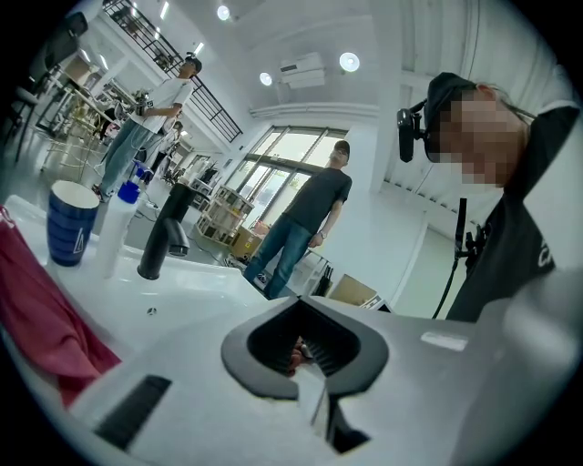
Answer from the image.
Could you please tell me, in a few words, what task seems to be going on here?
Possibly tidying or cleaning around a sink

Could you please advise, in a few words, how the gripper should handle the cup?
Grip its sides gently and keep it upright

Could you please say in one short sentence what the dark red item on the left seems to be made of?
It seems to be made of soft fabric.

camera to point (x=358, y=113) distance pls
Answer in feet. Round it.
10ft.

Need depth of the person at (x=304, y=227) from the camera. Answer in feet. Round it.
3ft.

